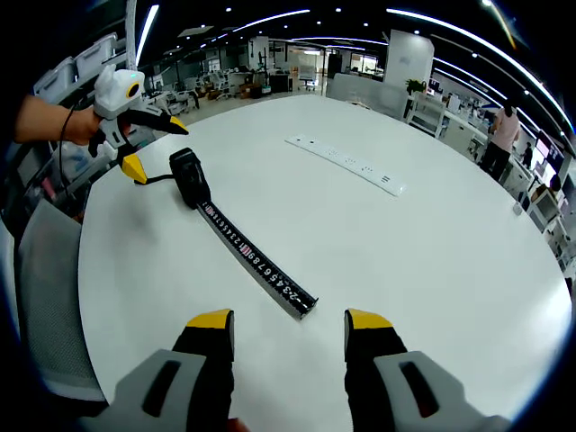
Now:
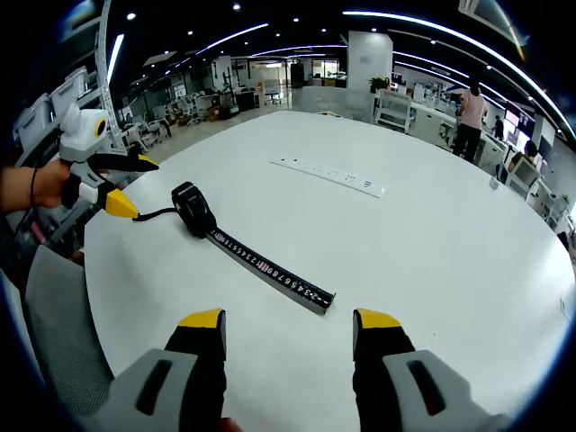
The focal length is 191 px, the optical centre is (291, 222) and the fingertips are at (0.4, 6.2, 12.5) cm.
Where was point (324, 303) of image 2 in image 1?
[303, 307]
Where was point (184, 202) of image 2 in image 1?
[179, 167]
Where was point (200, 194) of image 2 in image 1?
[196, 162]
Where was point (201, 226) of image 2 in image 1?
[193, 195]
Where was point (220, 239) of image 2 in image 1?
[209, 213]
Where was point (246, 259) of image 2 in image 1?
[229, 238]
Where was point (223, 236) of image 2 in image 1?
[213, 209]
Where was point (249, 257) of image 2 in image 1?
[233, 237]
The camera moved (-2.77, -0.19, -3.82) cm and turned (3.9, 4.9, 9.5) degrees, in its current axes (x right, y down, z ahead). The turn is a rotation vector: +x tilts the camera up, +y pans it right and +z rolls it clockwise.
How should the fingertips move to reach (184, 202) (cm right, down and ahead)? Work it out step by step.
Match in image 1: (179, 167)
Lens distortion: too large to triangulate
Depth ≈ 27.3 cm
Right of the camera ≈ -17.3 cm
Down from the camera ≈ -3.3 cm
From the fingertips = (right, down, depth) - fingertips = (-17.3, -3.3, 27.3) - (0.4, 6.2, 12.5) = (-17.7, -9.5, 14.8) cm
If I closed now, would that point be between the fingertips? no
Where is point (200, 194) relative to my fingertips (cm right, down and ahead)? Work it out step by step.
Match in image 1: (196, 162)
Lens distortion: too large to triangulate
Depth ≈ 28.8 cm
Right of the camera ≈ -15.1 cm
Down from the camera ≈ -4.6 cm
From the fingertips = (right, down, depth) - fingertips = (-15.1, -4.6, 28.8) - (0.4, 6.2, 12.5) = (-15.5, -10.8, 16.3) cm
If I closed now, would that point be between the fingertips? no
